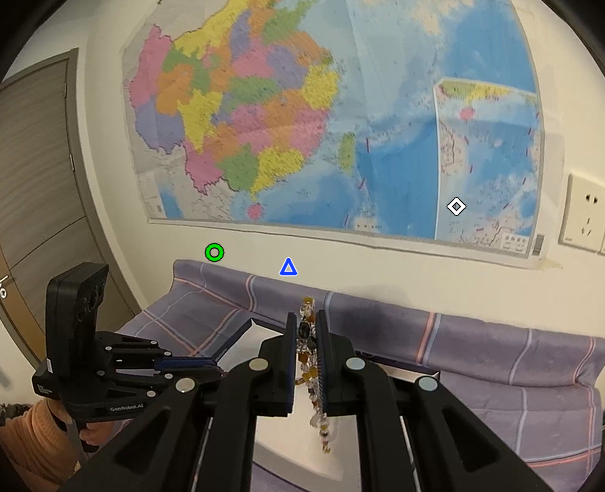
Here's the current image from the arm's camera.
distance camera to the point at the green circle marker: 51.6 cm
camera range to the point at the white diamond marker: 22.3 cm
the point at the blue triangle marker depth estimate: 40.7 cm
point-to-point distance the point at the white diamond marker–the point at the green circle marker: 48.0 cm
